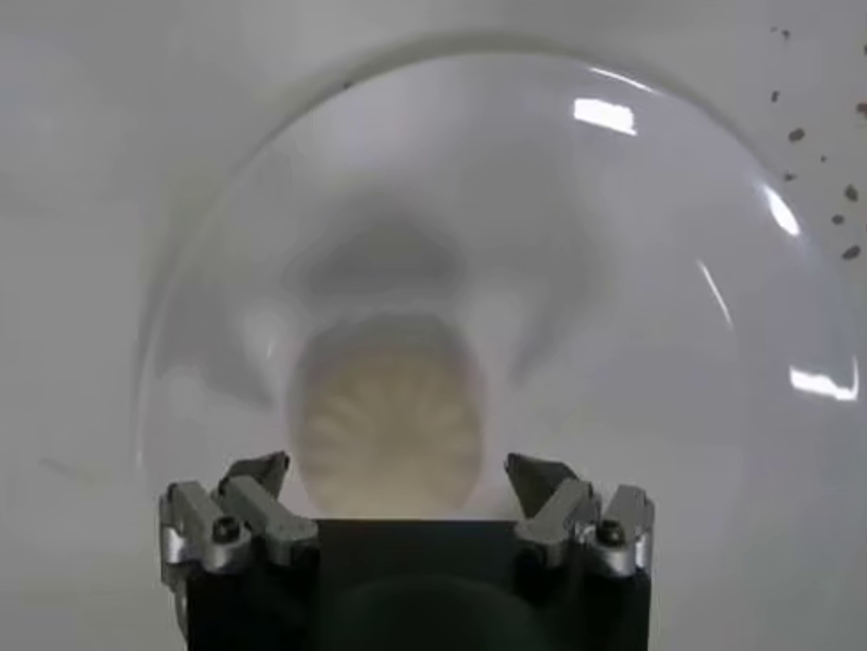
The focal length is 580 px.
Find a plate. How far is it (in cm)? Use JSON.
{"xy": [508, 200], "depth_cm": 26.3}
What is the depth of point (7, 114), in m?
0.25
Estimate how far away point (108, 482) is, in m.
0.26
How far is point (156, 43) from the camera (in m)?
0.26
